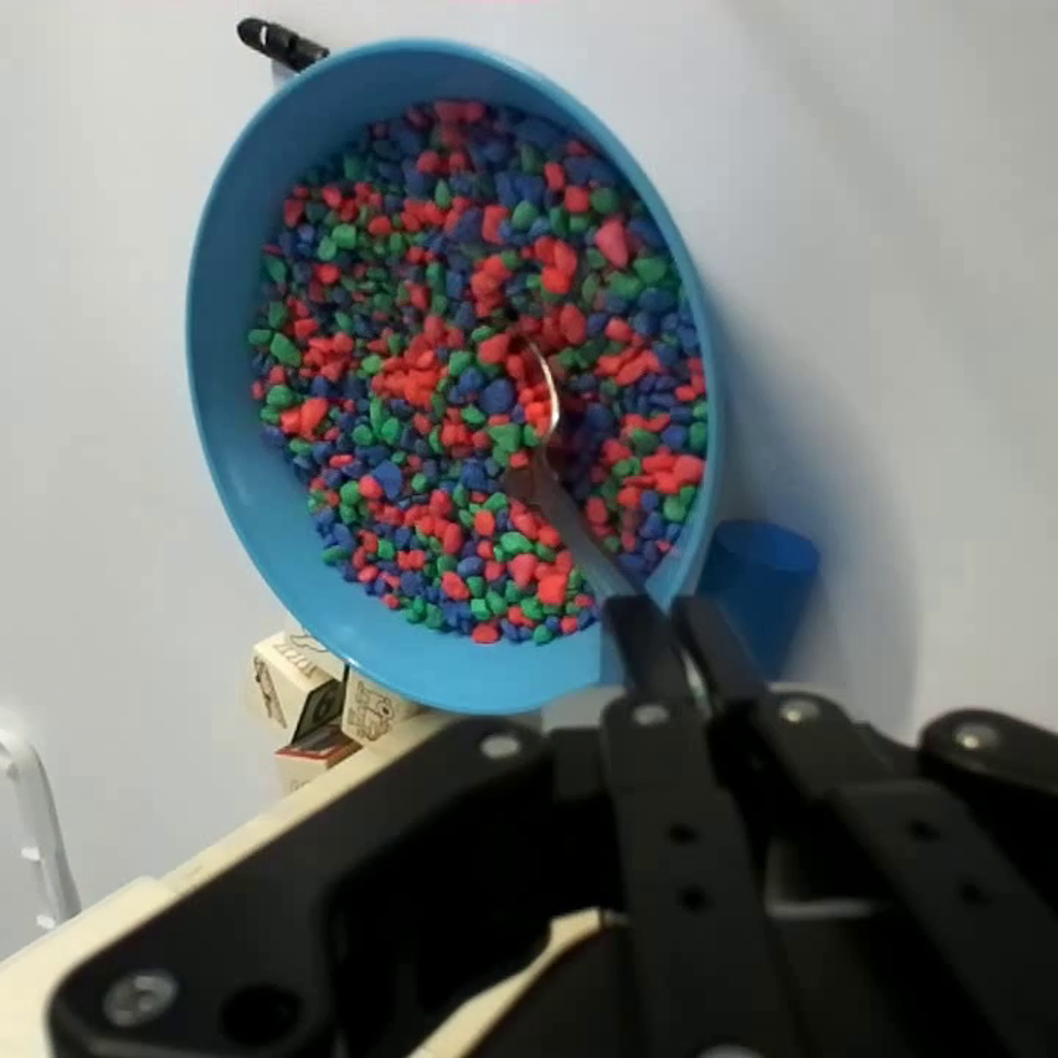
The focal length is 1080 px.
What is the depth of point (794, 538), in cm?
30.2
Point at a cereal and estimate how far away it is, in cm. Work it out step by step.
Position in the image: (412, 426)
Endpoints: (367, 131), (596, 616)
Size in the image = √((596 − 367)² + (616 − 131)²) = 536 px
Real size ≈ 15.1 cm
Depth = focal length × real size ÷ size in the image = 1080 × 15.1 ÷ 536 = 30.4 cm
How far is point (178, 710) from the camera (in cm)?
52.0
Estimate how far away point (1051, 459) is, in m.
0.260
